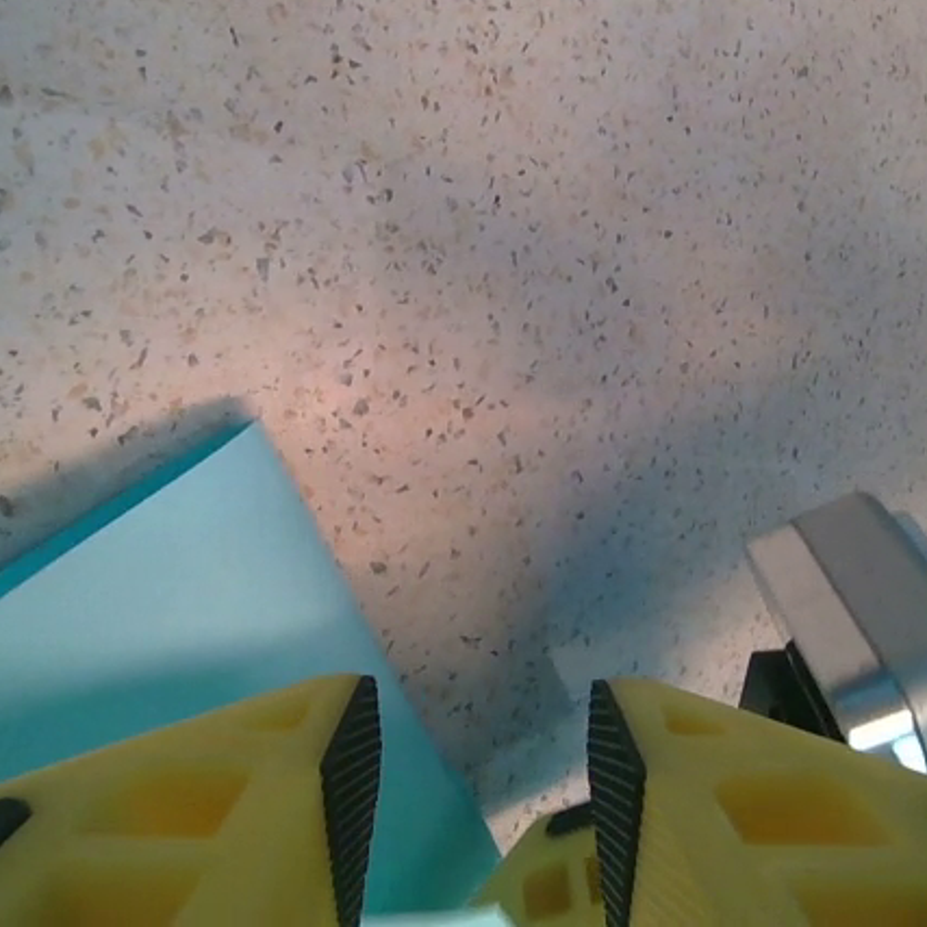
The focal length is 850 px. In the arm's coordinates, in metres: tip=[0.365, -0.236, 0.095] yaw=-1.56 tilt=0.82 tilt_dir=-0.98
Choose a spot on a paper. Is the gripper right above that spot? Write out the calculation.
Paper: pixel (209, 600)
Going straight down, the gripper lands at: (184, 570)
Error right in the image ≈ 0.005 m
Error up in the image ≈ -0.007 m
Image right, in the arm's axes = (cos(yaw), sin(yaw)) = (cos(-1.56), sin(-1.56)) = (0.011, -1.000)
Image up, in the arm's axes = (-sin(yaw), cos(yaw)) = (1.000, 0.011)
Move = error right × image right + error up × image up = 0.005 × (0.011, -1.000) + (-0.007) × (1.000, 0.011) = (-0.007, -0.005) m
Target = tip + move = (0.365, -0.236) + (-0.007, -0.005) = (0.358, -0.241) m
Length of the move = √((-0.007)² + (-0.005)²) = 0.009 m
Lined up (within 0.02 m)? 0.009 < 0.02, so yes
